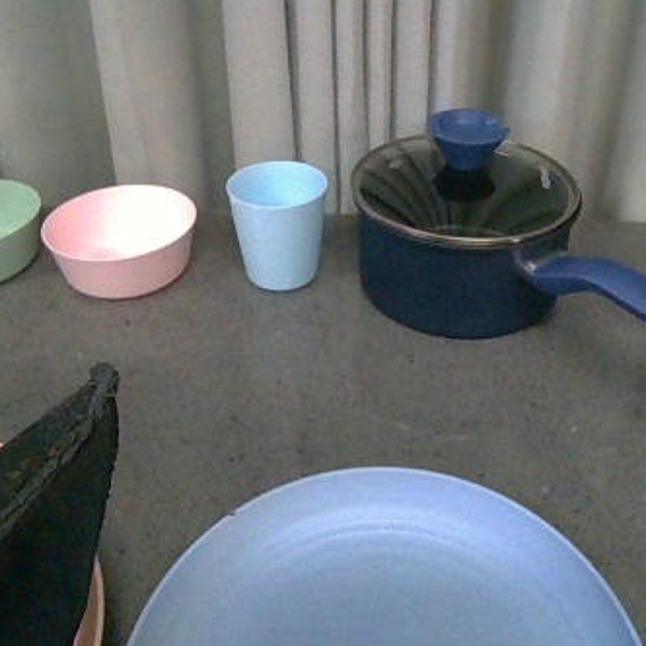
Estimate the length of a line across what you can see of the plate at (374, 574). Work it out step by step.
Real size ≈ 20.4 cm
Edges: (164, 576), (600, 576)
Size in the image = 600 − 164 = 436 px
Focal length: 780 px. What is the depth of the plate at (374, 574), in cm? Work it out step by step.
Depth = focal length × real size / size in the image = 780 × 20.4 / 436 = 36.5 cm
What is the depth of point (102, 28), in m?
0.619
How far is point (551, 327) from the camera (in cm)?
57.3
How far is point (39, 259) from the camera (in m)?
0.642
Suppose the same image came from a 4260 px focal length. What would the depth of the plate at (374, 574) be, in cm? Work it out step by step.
Depth = focal length × real size / size in the image = 4260 × 20.4 / 436 = 199.3 cm
